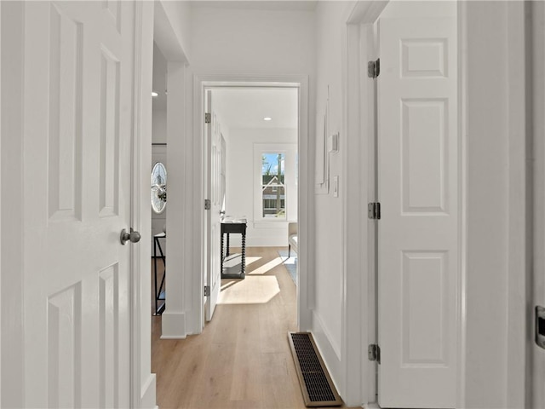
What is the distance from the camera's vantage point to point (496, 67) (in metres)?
0.62

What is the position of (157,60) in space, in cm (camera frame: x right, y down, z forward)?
(-129, -162, 396)

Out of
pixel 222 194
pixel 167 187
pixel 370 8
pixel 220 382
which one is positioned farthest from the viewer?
pixel 222 194

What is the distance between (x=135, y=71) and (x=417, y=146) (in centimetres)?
142

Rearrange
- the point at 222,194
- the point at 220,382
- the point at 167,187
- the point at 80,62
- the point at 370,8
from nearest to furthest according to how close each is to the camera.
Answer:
the point at 80,62 < the point at 370,8 < the point at 220,382 < the point at 167,187 < the point at 222,194

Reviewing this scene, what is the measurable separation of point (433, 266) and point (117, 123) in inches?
64.7

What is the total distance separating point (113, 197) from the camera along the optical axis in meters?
1.36

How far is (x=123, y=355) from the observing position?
1455 millimetres

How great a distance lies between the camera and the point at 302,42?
2.88 m

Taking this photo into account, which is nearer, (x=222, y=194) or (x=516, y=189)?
(x=516, y=189)

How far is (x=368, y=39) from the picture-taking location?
1.88 meters

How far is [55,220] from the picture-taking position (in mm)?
955

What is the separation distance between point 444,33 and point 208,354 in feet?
8.03

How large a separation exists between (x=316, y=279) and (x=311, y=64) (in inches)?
69.0

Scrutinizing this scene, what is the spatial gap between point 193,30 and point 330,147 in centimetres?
156

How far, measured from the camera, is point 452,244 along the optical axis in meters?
1.83

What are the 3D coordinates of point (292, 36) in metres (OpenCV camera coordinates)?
(0.16, -1.38, 2.88)

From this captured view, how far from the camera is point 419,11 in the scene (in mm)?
2010

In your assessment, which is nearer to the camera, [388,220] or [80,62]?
[80,62]

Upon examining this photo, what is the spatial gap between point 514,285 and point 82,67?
125 centimetres

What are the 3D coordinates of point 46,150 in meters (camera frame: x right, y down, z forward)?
(-0.58, -0.14, 0.91)

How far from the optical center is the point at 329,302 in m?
2.34

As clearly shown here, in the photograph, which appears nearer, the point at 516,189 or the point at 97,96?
the point at 516,189
